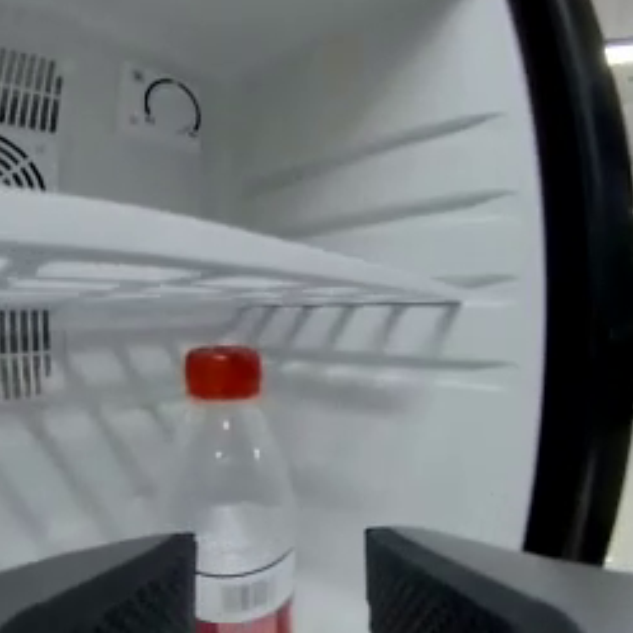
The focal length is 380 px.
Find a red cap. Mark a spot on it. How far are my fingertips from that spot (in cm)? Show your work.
Where the fingertips would meet: at (296, 523), depth ≈ 11.0 cm
Red cap: at (217, 369), depth ≈ 14.8 cm
Forward = object depth - fingertip depth = 14.8 - 11.0 = 3.8 cm
Right of the fingertips ≈ -2.8 cm
Down from the fingertips ≈ -4.5 cm
Total distance = sqrt(forward^2 + right^2 + down^2) = sqrt(3.8^2 + (-2.8)^2 + (-4.5)^2) = 6.5 cm
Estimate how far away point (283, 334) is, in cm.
24.6
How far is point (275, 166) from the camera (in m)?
0.24
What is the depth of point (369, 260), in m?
0.20
